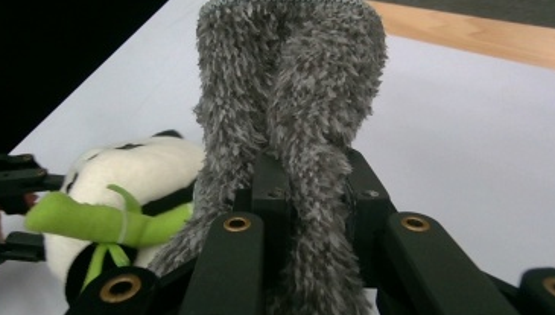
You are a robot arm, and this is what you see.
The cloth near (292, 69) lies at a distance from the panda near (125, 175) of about 168 mm.
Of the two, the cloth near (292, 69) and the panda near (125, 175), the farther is the panda.
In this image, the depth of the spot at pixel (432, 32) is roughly 347 mm.
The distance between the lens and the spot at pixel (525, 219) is 216 mm.
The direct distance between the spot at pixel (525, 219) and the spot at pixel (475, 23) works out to 222 mm.
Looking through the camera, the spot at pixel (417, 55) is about 315 mm away.
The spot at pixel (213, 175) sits 100 mm from the camera.
